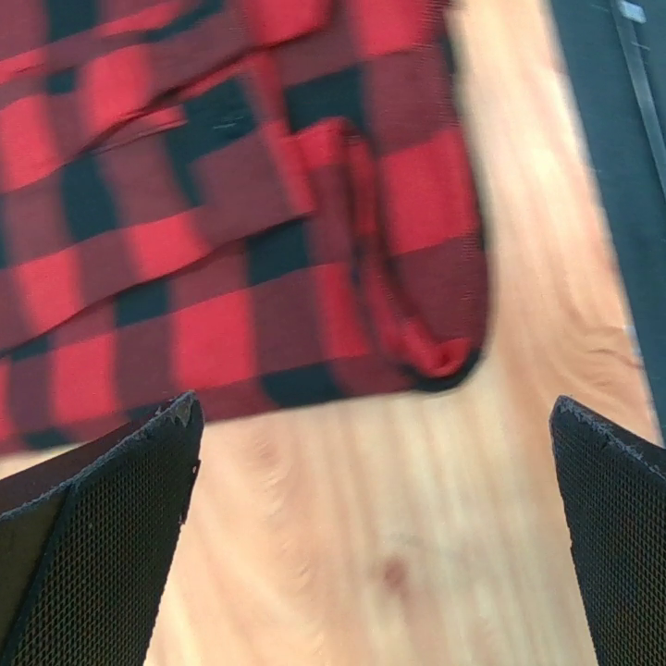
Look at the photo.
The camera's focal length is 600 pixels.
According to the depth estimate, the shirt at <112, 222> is 27.9 centimeters from the camera.
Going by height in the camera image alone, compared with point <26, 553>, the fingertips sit higher.
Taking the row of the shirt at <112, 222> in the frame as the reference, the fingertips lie below it.
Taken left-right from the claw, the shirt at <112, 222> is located 12.5 centimeters left.
